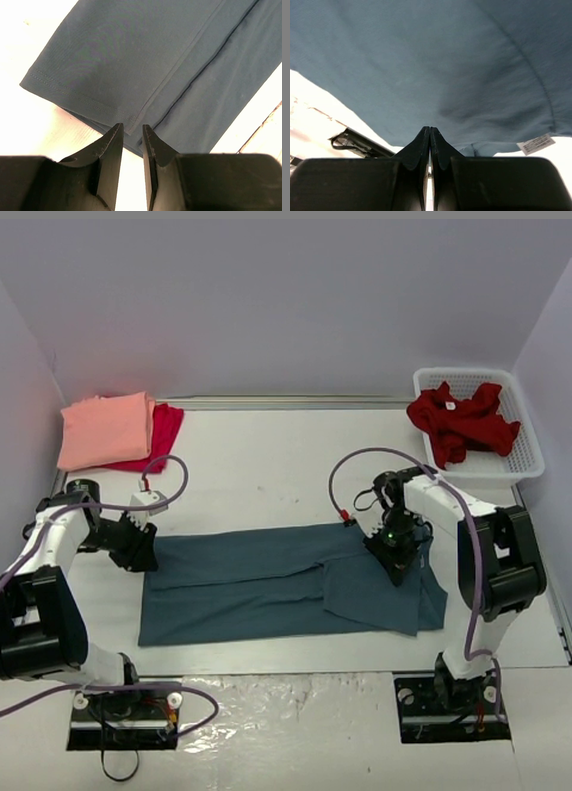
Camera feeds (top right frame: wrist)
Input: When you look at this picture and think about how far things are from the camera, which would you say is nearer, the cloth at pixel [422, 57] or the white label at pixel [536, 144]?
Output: The cloth.
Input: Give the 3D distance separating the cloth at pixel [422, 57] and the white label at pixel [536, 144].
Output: 12.7 cm.
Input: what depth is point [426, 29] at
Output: 10.5 cm.
